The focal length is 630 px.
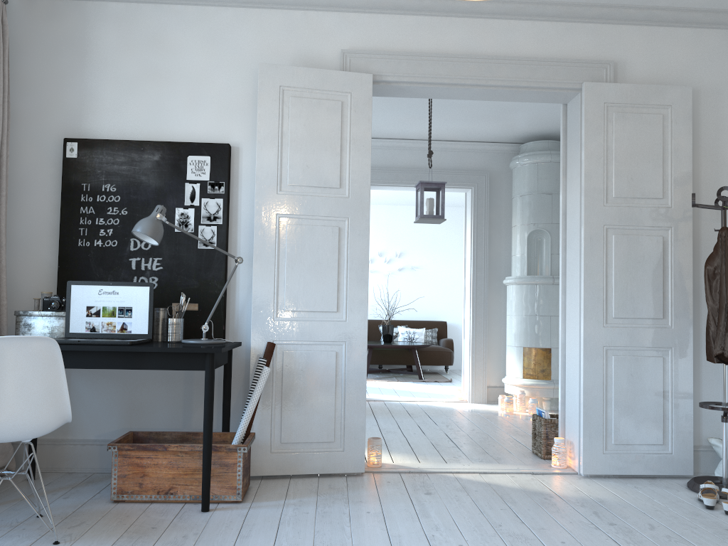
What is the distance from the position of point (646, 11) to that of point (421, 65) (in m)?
1.41

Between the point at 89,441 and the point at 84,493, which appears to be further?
the point at 89,441

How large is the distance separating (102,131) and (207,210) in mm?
785

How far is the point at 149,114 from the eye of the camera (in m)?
3.72

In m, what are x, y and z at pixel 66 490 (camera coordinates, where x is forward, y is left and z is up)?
(3.21, 1.52, -1.05)

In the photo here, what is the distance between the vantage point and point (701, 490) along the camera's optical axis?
129 inches

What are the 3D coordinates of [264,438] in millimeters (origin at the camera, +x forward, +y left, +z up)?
(3507, 552, -855)

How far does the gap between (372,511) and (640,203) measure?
238cm

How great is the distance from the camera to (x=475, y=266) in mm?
6794

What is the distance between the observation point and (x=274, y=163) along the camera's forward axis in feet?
11.8

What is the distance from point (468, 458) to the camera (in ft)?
13.5

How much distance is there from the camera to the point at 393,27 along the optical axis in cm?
382

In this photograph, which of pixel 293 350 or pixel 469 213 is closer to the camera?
pixel 293 350

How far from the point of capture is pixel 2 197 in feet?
11.5

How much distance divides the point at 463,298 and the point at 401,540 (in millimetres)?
4679

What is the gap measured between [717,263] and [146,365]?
303 cm

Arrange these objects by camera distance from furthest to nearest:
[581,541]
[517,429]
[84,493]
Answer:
1. [517,429]
2. [84,493]
3. [581,541]

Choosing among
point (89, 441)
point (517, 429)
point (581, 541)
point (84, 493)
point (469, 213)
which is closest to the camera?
point (581, 541)

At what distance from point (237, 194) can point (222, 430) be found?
136cm

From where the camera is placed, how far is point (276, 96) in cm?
360

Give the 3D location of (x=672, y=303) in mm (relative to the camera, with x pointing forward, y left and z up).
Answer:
(3745, -1835, -115)

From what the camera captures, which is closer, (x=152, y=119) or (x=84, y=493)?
(x=84, y=493)

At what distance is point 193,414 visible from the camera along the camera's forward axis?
144 inches
